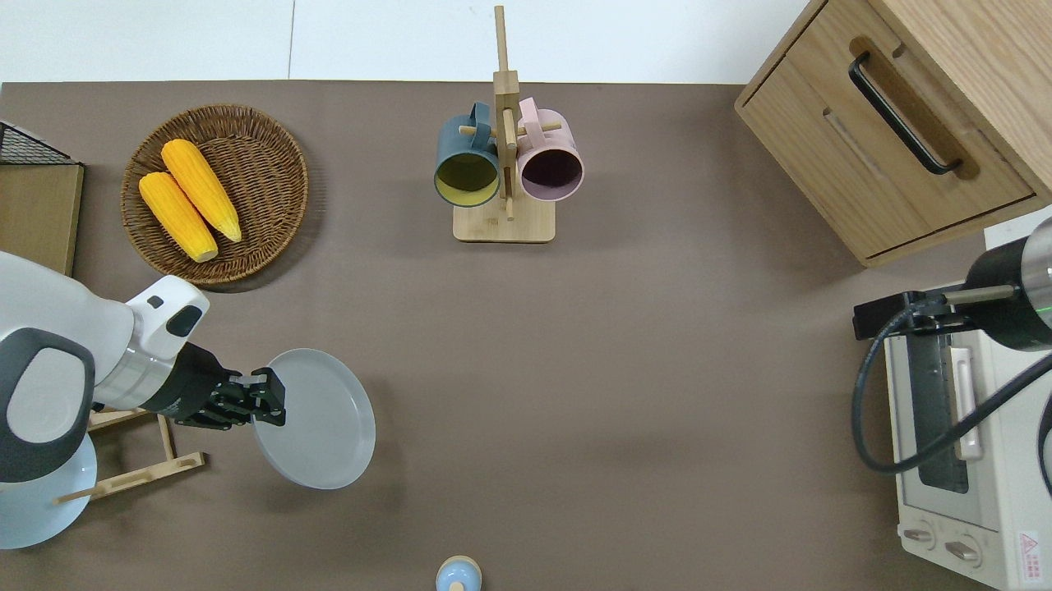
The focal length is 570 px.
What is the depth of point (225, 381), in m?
0.589
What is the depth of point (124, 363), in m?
0.493
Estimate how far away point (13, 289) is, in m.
0.423
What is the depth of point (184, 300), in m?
0.534
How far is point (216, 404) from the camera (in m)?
0.600
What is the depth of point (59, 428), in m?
0.416
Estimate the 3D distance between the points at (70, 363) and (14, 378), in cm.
4.1
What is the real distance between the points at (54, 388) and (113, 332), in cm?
7.8
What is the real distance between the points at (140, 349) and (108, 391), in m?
0.044
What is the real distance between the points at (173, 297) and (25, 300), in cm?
11.7
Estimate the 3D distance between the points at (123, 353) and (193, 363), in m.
0.072
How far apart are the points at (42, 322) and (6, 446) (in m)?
0.097
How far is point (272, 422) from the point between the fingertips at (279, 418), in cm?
1.0
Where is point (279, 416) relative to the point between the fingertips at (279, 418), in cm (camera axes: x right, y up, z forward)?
0.7, 0.6, -1.8
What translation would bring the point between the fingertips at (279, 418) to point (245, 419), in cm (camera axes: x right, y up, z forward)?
-2.2, 0.8, -4.2
